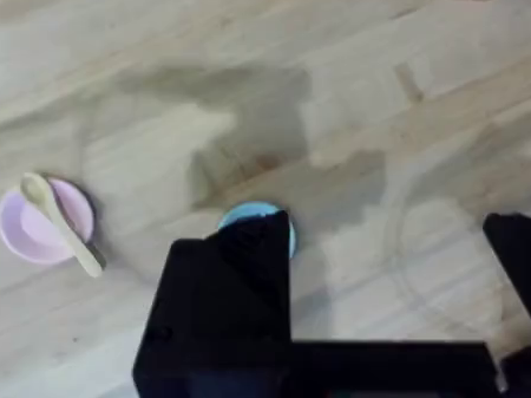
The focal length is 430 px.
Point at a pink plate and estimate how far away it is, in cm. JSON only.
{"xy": [30, 235], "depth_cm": 39.5}
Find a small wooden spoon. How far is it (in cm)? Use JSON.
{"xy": [38, 191], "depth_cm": 38.8}
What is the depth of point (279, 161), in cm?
42.9
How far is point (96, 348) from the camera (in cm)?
42.3
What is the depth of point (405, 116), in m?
0.445
